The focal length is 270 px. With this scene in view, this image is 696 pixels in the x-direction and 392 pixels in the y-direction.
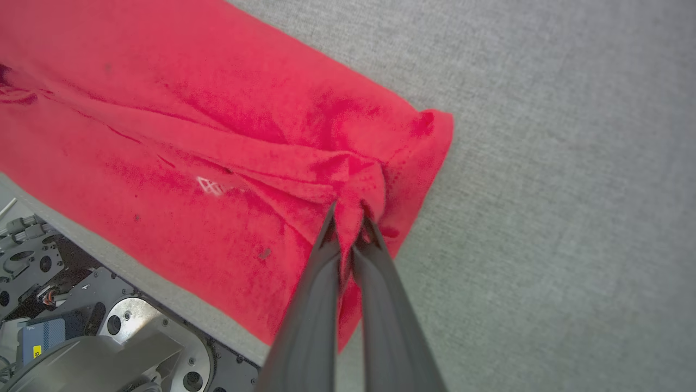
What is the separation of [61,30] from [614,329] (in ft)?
1.069

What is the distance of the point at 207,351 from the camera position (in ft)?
1.158

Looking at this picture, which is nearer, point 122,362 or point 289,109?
point 289,109

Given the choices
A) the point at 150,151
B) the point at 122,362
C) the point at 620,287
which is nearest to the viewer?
the point at 620,287

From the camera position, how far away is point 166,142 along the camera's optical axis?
133 mm

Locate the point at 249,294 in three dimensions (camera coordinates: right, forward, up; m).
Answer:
(-0.047, 0.130, -0.051)

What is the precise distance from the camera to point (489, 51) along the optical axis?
120mm

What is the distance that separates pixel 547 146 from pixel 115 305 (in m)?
0.547

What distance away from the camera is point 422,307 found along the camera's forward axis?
121mm

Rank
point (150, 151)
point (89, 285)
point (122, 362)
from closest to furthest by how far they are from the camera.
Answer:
point (150, 151) < point (122, 362) < point (89, 285)

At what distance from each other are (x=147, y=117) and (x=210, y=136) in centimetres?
3.9

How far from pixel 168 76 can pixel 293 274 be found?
0.394 ft

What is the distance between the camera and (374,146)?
116mm

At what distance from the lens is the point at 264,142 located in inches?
4.80

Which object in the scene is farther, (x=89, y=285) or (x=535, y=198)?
(x=89, y=285)

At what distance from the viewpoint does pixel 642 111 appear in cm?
11.0

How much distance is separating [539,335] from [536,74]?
11.6 centimetres

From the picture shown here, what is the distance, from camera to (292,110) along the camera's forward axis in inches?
4.84

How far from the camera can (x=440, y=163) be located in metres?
0.116

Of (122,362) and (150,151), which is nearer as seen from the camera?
(150,151)

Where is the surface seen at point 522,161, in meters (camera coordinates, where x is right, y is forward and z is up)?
(0.078, 0.116, 0.013)

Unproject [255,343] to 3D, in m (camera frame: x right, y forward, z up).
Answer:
(-0.049, 0.142, -0.082)

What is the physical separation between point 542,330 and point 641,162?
85 millimetres
